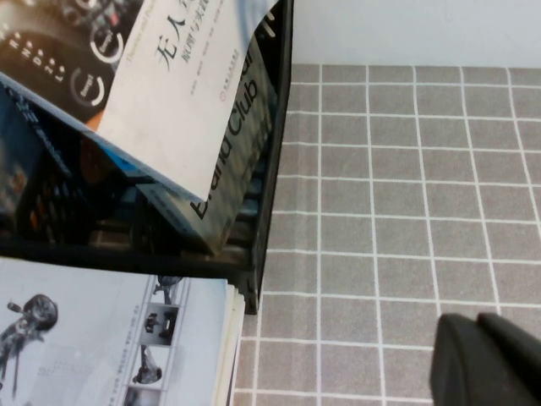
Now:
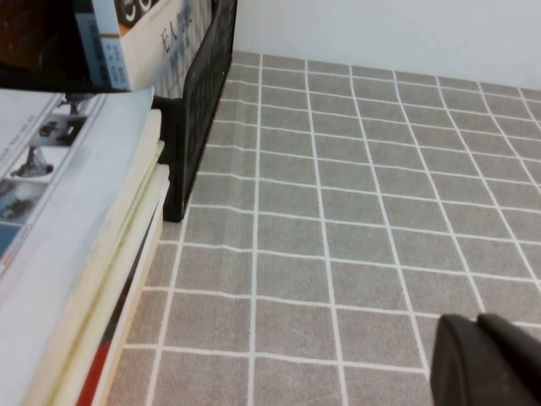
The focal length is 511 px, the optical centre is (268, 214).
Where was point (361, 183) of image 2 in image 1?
[415, 244]
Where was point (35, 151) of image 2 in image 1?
[145, 352]
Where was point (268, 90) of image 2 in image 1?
[328, 119]
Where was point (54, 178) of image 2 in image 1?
[164, 384]
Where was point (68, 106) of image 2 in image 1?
[162, 292]
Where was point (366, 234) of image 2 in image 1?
[417, 312]
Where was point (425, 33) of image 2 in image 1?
[497, 29]
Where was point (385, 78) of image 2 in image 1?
[451, 80]
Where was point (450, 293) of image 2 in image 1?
hidden
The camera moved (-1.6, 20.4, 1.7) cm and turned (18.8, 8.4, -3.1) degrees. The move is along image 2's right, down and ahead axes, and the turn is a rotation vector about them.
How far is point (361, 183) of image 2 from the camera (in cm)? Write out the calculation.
Same point in image 1: (415, 244)
Lens distortion: small
With the camera's turn undone = (415, 244) rotated by (-18.8, -8.4, 3.1) degrees = (338, 425)
Shift in y = 425 - 183 = 242 px
Pixels from centre = 425 - 214 = 211 px
Depth = (focal length × move down - pixels from centre × move ahead) / shift = (511 × 20.4 - 211 × 1.7) / 242 = (10424.4 - 358.7) / 242 = 10065.7 / 242 = 41.6 cm
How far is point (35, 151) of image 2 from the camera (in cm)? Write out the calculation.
Same point in image 1: (145, 352)
Lens distortion: small
With the camera's turn undone = (145, 352) rotated by (-18.8, -8.4, 3.1) degrees = (19, 561)
Shift in y = 561 - 151 = 410 px
Pixels from centre = 561 - 214 = 347 px
Depth = (focal length × move down - pixels from centre × move ahead) / shift = (511 × 20.4 - 347 × 1.7) / 410 = (10424.4 - 589.9) / 410 = 9834.5 / 410 = 24.0 cm
